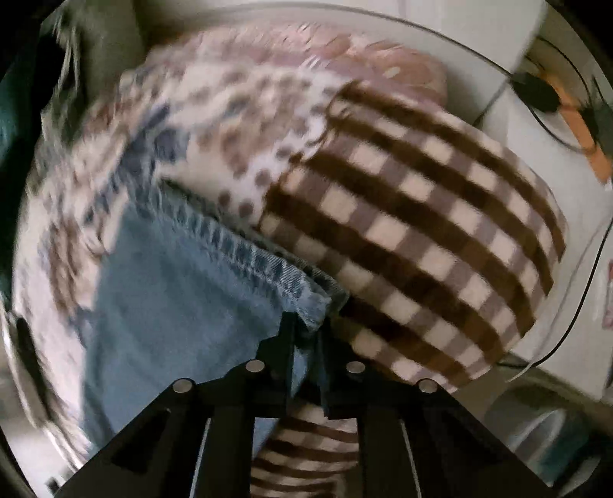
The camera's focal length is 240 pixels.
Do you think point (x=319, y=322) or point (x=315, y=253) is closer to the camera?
point (x=319, y=322)
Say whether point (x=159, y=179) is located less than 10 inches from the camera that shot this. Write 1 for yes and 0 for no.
1
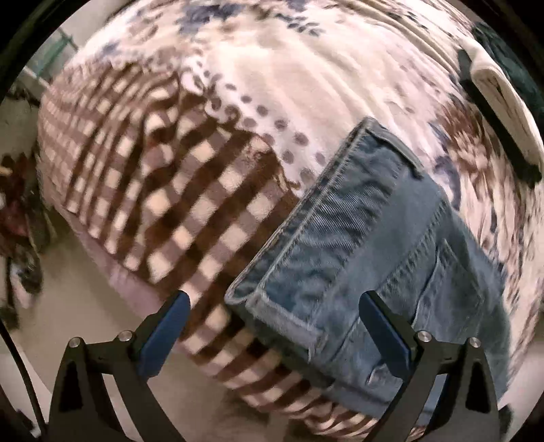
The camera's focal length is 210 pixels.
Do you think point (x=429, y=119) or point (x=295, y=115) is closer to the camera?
point (x=295, y=115)
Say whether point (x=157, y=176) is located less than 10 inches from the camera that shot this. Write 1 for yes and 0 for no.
1
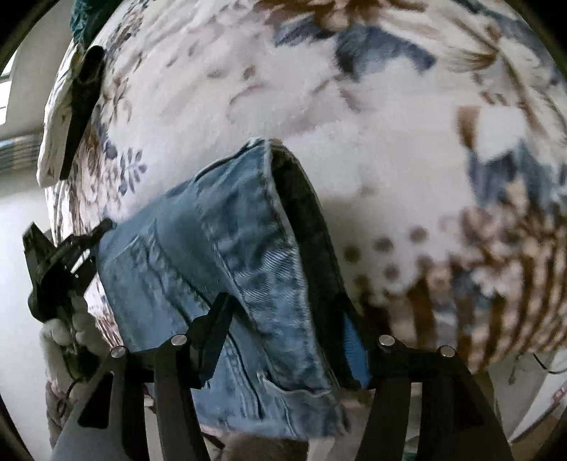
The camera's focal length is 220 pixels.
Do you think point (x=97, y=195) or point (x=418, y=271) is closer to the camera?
point (x=418, y=271)
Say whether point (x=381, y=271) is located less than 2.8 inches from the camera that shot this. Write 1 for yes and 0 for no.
0
